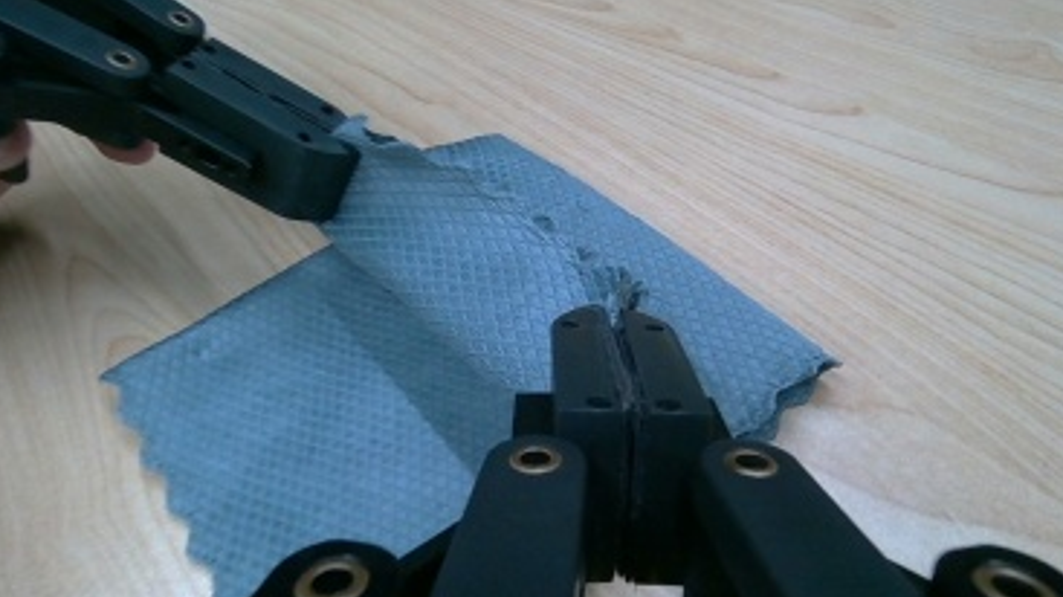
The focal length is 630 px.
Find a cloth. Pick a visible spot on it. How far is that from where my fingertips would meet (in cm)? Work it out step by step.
Where the fingertips would meet: at (604, 378), depth ≈ 11.2 cm
Cloth: at (320, 410), depth ≈ 15.4 cm
Forward = object depth - fingertip depth = 15.4 - 11.2 = 4.2 cm
Right of the fingertips ≈ -6.6 cm
Down from the fingertips ≈ 1.0 cm
Distance = √(forward² + right² + down²) = √(4.2² + (-6.6)² + 1.0²) = 7.9 cm
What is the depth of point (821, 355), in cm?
14.5
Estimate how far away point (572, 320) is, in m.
0.096
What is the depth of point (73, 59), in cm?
12.0
